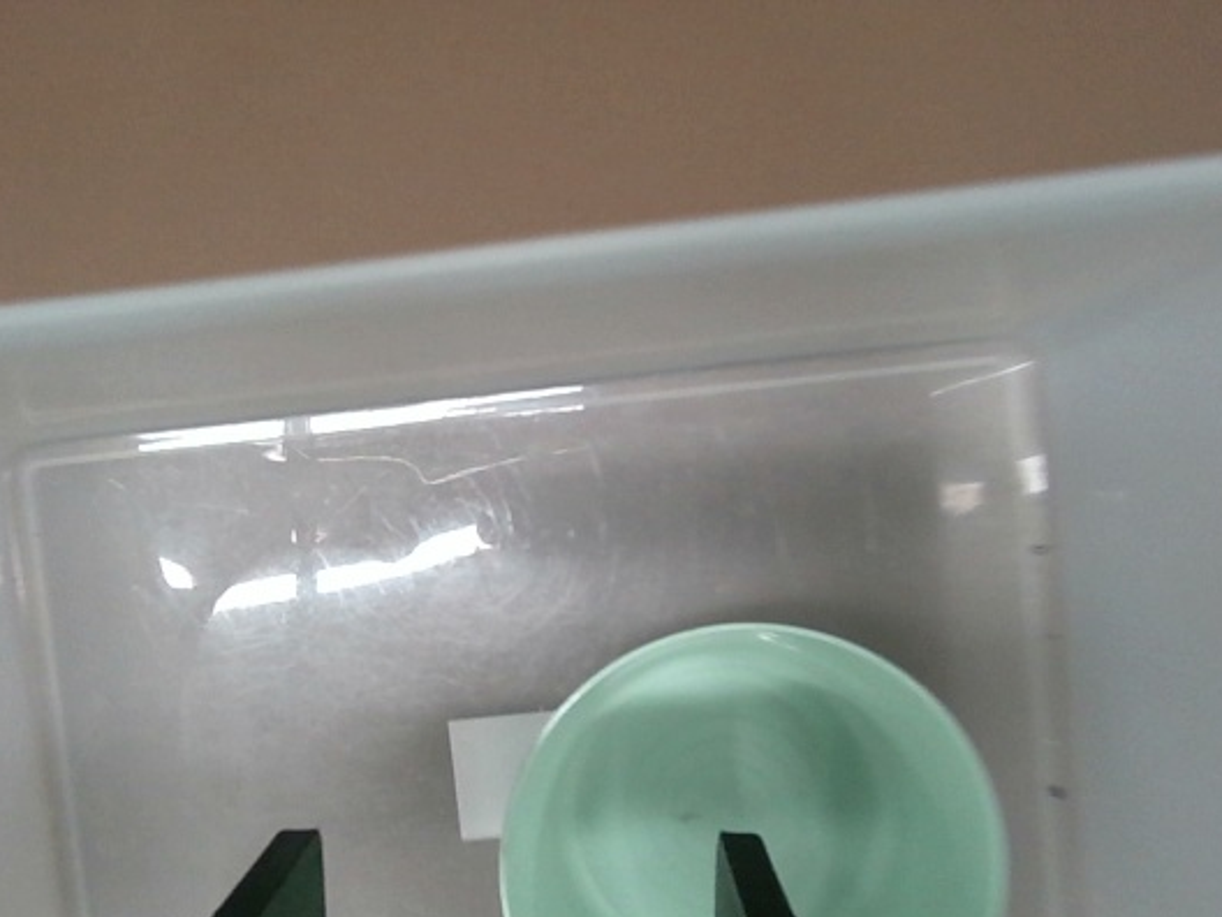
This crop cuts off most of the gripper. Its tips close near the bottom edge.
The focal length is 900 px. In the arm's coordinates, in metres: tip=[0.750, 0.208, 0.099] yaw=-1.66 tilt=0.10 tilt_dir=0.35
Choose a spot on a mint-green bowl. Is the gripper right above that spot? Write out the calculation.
Mint-green bowl: at (785, 735)
Going straight down, the gripper lands at: (547, 800)
Offset right in the picture ~ 0.066 m
Offset up in the picture ~ 0.013 m
Picture right, in the arm's axes = (cos(yaw), sin(yaw)) = (cos(-1.66), sin(-1.66)) = (-0.089, -0.996)
Picture up, in the arm's axes = (-sin(yaw), cos(yaw)) = (0.996, -0.089)
Move = offset right * picture right + offset up * picture up = 0.066 * (-0.089, -0.996) + 0.013 * (0.996, -0.089) = (0.007, -0.067) m
Target = tip + move = (0.750, 0.208) + (0.007, -0.067) = (0.757, 0.141) m
Length of the move = sqrt(0.007**2 + (-0.067)**2) = 0.067 m
Lined up (within 0.02 m)? 0.067 >= 0.02, so no
